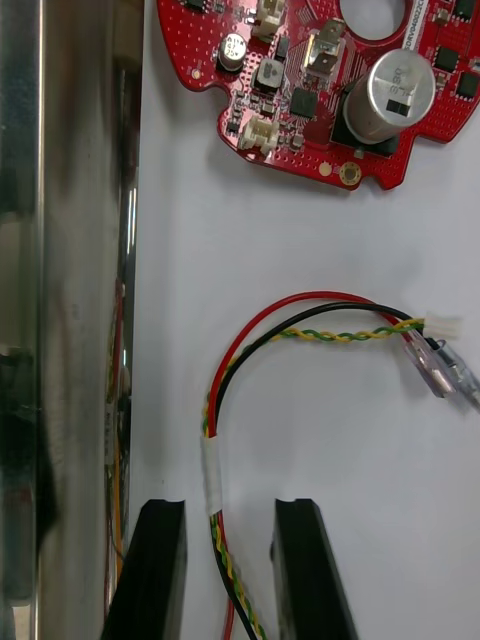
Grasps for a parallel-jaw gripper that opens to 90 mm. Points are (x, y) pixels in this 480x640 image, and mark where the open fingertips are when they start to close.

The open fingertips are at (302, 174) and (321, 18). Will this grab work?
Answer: No

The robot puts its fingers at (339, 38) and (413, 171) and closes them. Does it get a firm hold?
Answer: Yes

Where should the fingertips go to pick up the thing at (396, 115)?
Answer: [[331, 39], [416, 174]]

